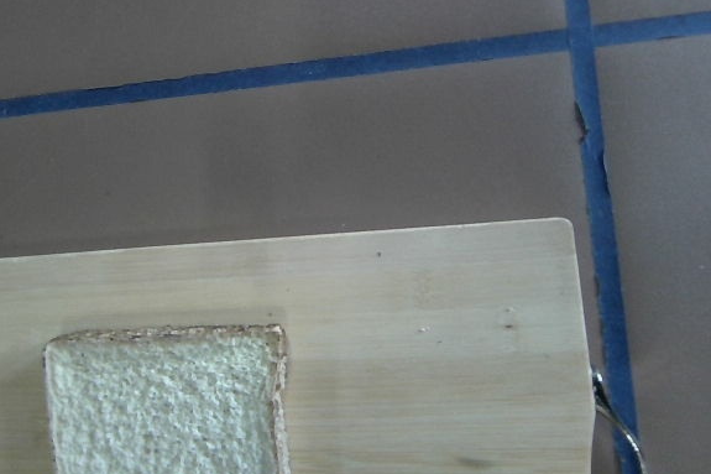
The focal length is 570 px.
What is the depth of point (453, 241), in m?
0.250
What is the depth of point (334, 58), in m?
0.277
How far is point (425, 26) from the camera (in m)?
0.271
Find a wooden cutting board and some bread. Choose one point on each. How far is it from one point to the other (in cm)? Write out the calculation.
Wooden cutting board: at (440, 345), depth ≈ 24.7 cm
Bread: at (165, 404), depth ≈ 25.6 cm
Difference in the image plane ≈ 12.5 cm
Depth difference = 25.6 - 24.7 = 0.9 cm
Total distance = √(difference in the image plane² + depth difference²) = √(12.5² + 0.9²) = 12.5 cm
